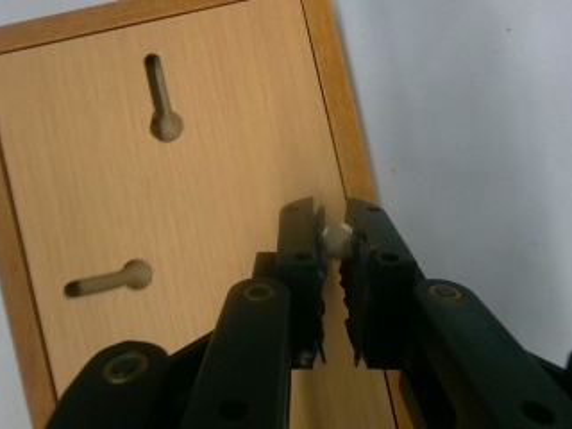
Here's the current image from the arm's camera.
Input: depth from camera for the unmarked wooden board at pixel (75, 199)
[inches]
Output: Estimated at 5.4 in.
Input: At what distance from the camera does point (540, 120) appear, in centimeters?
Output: The camera is 14.2 cm from point (540, 120).
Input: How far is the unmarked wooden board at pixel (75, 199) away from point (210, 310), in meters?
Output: It's about 0.062 m.
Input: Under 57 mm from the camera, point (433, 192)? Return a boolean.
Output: False
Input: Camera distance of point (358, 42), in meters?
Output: Depth: 0.141 m.
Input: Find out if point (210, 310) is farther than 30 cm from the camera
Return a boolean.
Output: False
